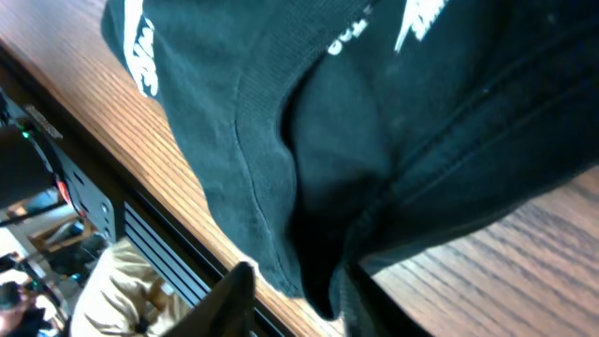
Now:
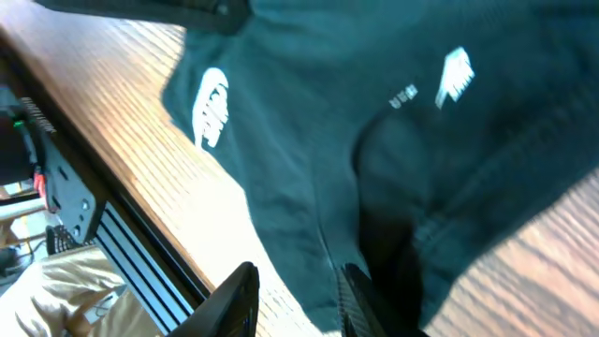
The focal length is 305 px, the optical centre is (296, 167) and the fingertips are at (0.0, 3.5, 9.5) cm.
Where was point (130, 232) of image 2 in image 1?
[151, 230]
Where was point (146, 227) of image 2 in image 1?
[167, 223]
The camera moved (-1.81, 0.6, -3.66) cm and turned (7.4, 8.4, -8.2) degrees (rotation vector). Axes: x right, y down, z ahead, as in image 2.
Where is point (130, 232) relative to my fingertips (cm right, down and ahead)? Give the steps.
Match in image 1: (151, 230)
Lens distortion: small
With the camera's turn undone = (151, 230) rotated by (-7.4, -8.4, 8.2) degrees = (74, 252)
Parallax in x = 74 - 130 = -56 px
Pixels from centre = 74 - 296 = -222 px
Depth = (focal length * move right - pixels from centre * move ahead) / parallax = (305 * (-1.81) - (-222) * (-3.66)) / (-56) = (-552.05 - 812.52) / (-56) = -1364.57 / (-56) = 24.4 cm
Right of the camera: about -13.5 cm
Down from the camera: about 5.3 cm
From the fingertips = (right, down, depth) - fingertips = (-13.5, 5.3, 24.4) - (0.0, 3.5, 9.5) = (-13.5, 1.8, 14.9) cm
Would closing now pinch that exact spot? no
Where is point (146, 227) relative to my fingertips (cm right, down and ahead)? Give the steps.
Match in image 1: (167, 223)
Lens distortion: small
With the camera's turn undone = (167, 223) rotated by (-7.4, -8.4, 8.2) degrees = (95, 246)
Parallax in x = 95 - 146 = -51 px
Pixels from centre = 95 - 296 = -201 px
Depth = (focal length * move right - pixels from centre * move ahead) / parallax = (305 * (-1.81) - (-201) * (-3.66)) / (-51) = (-552.05 - 735.66) / (-51) = -1287.71 / (-51) = 25.2 cm
Right of the camera: about -12.6 cm
Down from the camera: about 5.1 cm
From the fingertips = (right, down, depth) - fingertips = (-12.6, 5.1, 25.2) - (0.0, 3.5, 9.5) = (-12.6, 1.6, 15.7) cm
Would closing now pinch that exact spot? no
